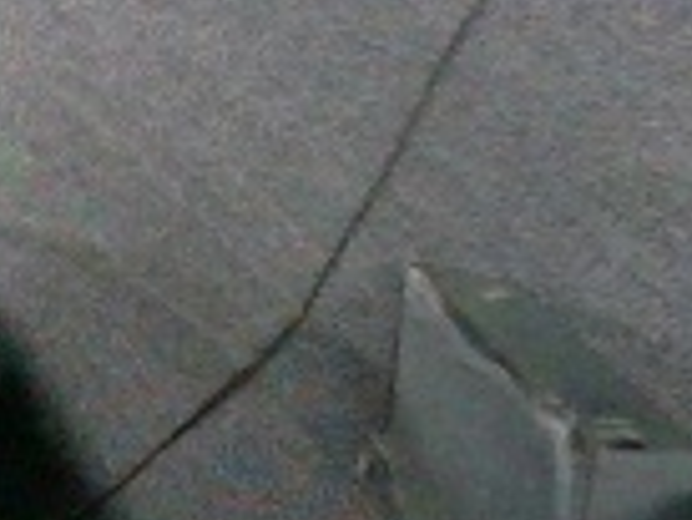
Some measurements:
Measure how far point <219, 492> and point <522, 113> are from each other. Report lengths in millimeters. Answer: 51 mm
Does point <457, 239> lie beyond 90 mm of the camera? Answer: Yep
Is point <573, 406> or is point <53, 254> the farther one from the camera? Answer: Point <53, 254>
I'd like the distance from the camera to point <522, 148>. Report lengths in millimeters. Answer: 122 mm
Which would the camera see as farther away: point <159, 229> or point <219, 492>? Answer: Point <159, 229>
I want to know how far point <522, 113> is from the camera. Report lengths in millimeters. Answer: 123 mm
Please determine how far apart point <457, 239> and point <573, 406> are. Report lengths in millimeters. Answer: 45 mm
